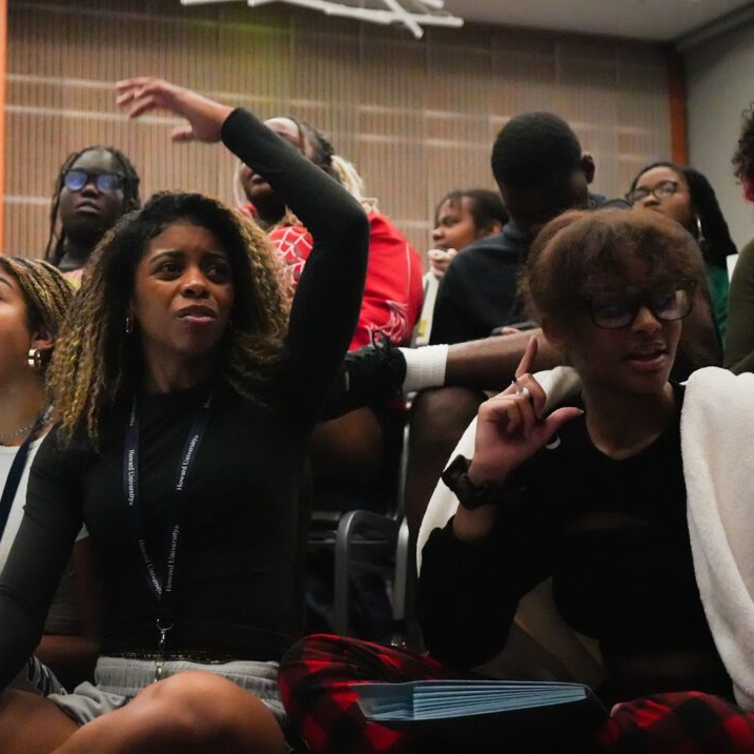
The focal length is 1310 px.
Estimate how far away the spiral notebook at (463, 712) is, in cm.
153.5
